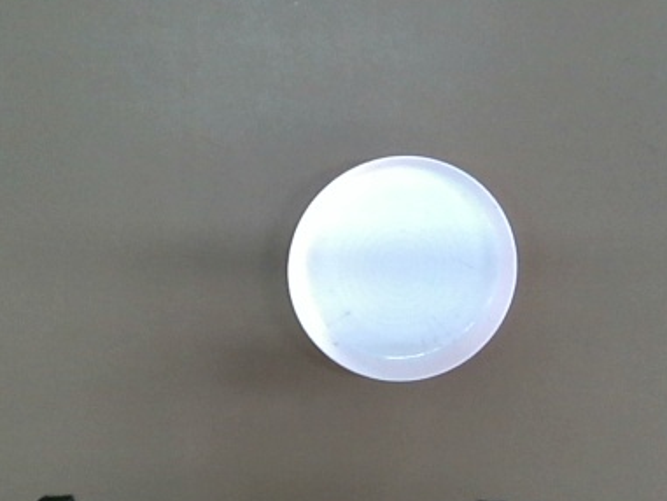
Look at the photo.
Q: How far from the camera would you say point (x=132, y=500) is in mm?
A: 591 mm
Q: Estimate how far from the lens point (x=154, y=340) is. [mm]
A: 568 mm
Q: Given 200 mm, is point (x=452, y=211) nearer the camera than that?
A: no
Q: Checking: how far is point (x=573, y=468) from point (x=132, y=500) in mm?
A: 394 mm
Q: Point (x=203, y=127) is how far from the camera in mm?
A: 541 mm
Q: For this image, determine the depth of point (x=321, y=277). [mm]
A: 559 mm
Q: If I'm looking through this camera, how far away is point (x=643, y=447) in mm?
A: 599 mm
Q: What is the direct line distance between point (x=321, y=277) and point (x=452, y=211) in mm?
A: 120 mm
